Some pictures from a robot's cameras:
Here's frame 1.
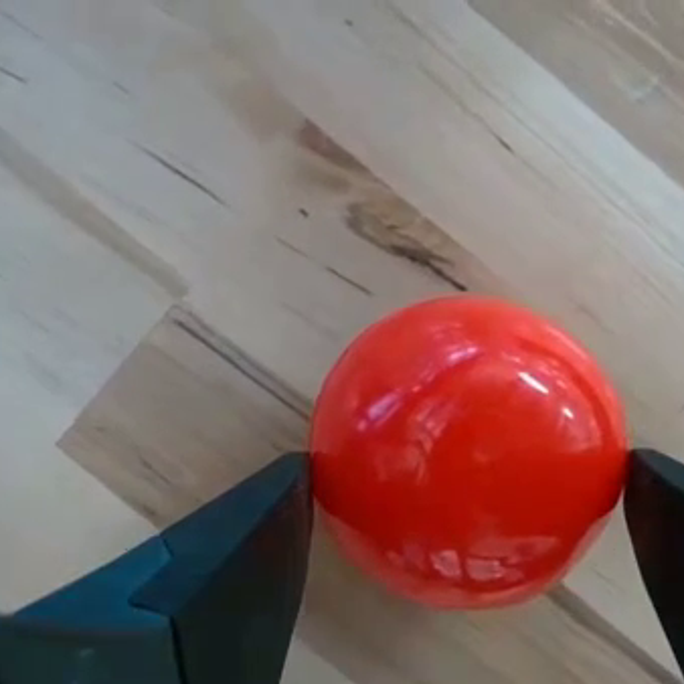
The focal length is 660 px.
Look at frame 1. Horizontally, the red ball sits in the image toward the right.
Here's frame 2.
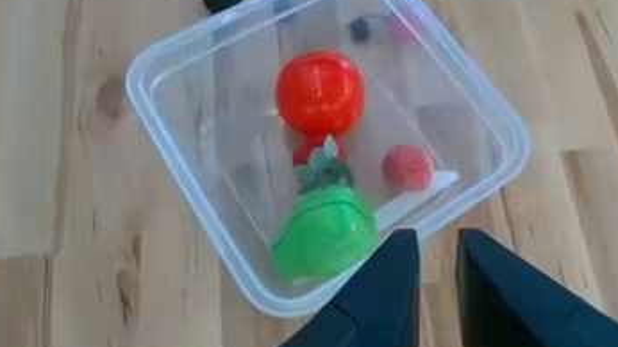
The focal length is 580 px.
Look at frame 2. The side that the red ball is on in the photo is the right.
